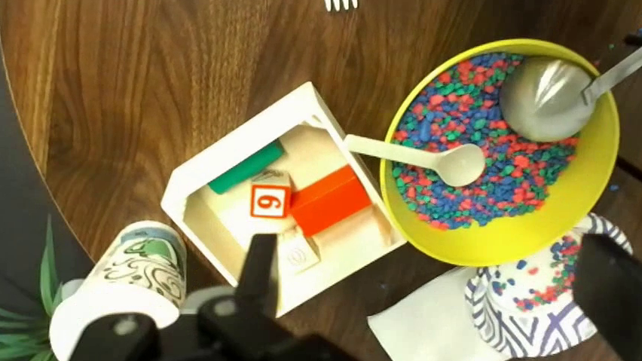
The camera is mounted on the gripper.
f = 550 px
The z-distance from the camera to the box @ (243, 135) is 41.0 centimeters.
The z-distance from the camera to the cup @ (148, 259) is 39.4 centimeters.
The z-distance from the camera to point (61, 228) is 115.3 centimeters.
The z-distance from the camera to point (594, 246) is 14.9 centimeters.
